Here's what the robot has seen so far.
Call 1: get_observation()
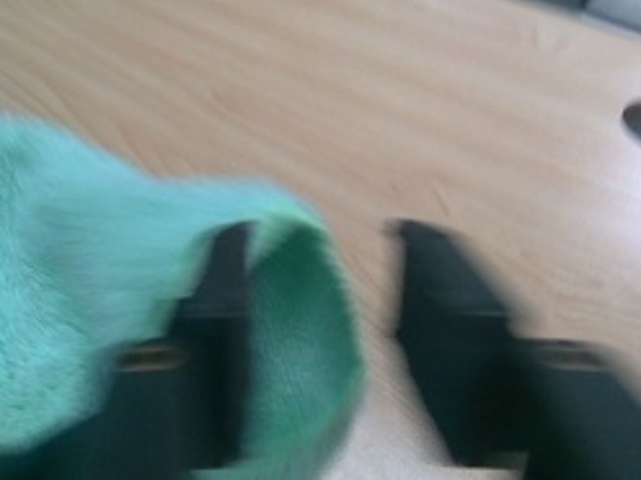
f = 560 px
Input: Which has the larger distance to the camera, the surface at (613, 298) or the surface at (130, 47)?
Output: The surface at (130, 47)
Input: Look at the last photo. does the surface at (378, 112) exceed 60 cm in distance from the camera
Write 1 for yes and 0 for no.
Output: 0
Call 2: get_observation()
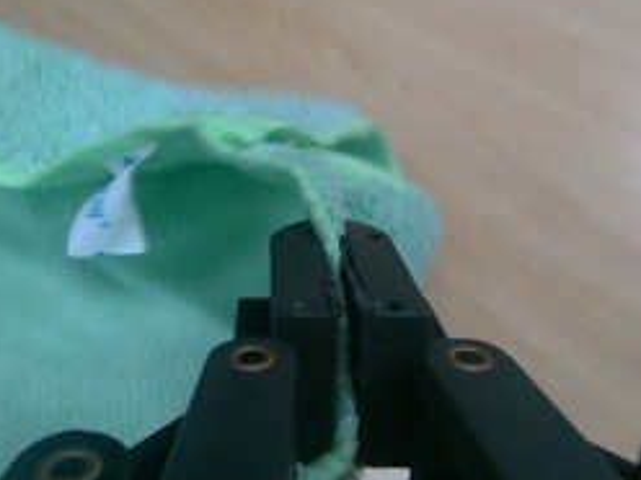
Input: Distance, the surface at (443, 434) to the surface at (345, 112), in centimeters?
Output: 16.7 cm
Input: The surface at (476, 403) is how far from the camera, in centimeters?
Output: 6.3 cm
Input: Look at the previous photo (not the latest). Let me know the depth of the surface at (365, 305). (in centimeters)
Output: 24.8 cm
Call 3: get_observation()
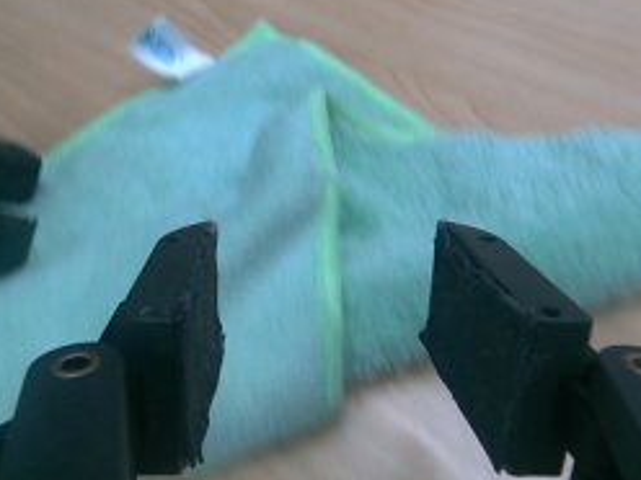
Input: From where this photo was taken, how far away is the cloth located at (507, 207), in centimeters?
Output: 18.3 cm
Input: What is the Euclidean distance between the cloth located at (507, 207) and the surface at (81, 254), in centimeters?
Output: 14.4 cm
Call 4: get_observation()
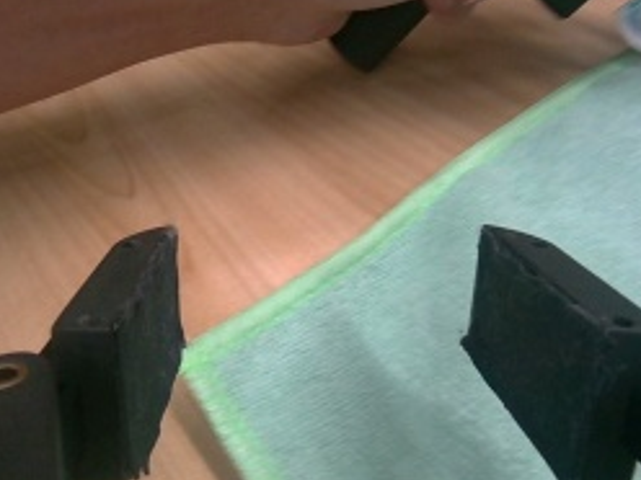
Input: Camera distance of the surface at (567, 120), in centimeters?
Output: 20.0 cm
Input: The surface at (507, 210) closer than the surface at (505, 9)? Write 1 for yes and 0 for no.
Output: 1
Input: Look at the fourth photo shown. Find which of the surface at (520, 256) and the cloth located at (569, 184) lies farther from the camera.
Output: The cloth located at (569, 184)
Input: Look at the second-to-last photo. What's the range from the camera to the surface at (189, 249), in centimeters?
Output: 9.2 cm
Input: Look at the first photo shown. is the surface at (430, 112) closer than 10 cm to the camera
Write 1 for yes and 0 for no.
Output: 0
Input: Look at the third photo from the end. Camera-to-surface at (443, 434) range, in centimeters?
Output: 6.4 cm
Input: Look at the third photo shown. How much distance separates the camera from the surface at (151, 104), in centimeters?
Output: 22.8 cm
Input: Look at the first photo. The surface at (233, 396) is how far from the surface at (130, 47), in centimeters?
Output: 34.4 cm
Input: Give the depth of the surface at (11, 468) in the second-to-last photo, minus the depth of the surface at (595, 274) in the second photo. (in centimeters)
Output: -13.4 cm
